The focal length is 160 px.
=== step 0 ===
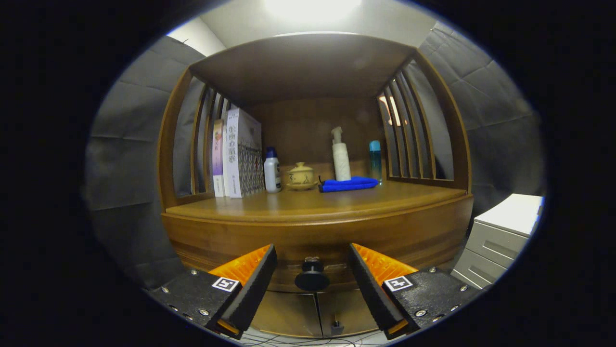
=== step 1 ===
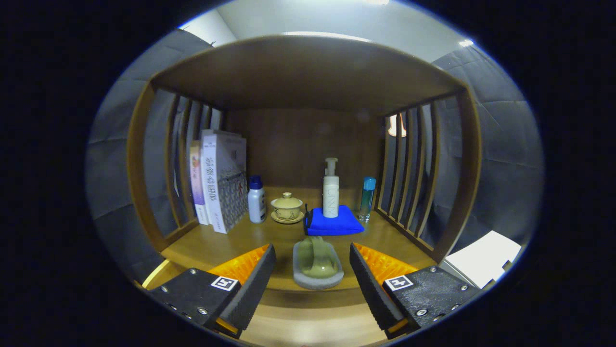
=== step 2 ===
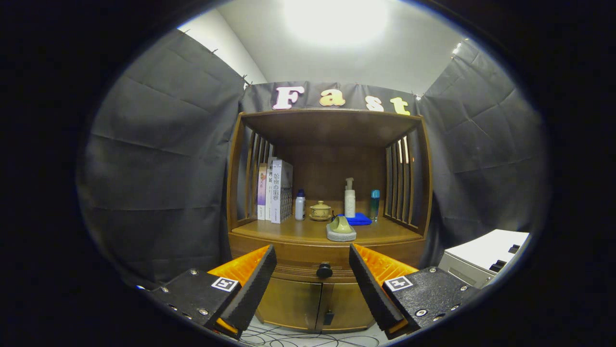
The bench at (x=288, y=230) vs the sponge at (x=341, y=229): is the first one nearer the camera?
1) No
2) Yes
1
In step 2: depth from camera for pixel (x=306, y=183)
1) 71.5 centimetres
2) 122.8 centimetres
1
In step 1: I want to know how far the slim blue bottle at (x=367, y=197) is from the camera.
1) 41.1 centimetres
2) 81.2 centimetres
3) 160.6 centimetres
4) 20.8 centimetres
1
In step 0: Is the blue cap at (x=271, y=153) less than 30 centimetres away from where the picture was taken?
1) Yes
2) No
2
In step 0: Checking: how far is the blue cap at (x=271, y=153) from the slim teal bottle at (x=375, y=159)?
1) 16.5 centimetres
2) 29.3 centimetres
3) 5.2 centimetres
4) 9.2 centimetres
2
